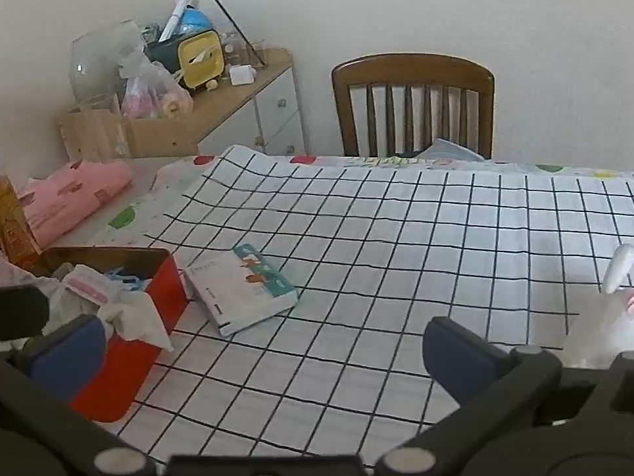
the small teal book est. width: 8.2 centimeters
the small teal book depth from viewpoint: 48.4 centimeters
